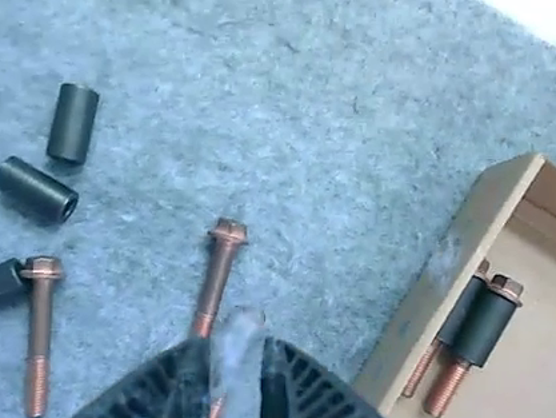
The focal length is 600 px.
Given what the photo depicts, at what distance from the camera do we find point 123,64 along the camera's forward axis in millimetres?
291

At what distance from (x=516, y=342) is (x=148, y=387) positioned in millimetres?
238

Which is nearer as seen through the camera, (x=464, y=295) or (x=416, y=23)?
(x=464, y=295)

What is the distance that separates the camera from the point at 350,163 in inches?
11.71

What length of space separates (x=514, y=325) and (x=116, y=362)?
0.194 meters

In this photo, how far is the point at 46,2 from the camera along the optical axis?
0.951ft

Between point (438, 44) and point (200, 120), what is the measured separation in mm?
123

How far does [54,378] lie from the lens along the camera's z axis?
0.908ft

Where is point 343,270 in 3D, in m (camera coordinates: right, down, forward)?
(0.032, 0.030, 0.293)

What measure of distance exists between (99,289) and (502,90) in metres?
0.220

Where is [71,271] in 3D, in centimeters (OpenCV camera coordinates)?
(-9.8, 3.0, 28.2)

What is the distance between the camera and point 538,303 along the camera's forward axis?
0.980 feet

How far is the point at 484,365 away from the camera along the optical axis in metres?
0.281

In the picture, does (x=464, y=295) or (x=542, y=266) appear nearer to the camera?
(x=464, y=295)

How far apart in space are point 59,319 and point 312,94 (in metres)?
0.163

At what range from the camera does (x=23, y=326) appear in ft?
0.911

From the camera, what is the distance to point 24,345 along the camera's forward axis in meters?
0.277

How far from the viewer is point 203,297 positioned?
0.914ft

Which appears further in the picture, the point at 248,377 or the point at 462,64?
the point at 462,64

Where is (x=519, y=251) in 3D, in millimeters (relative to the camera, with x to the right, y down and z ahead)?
(119, 21, 300)

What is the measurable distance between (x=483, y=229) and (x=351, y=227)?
0.214ft
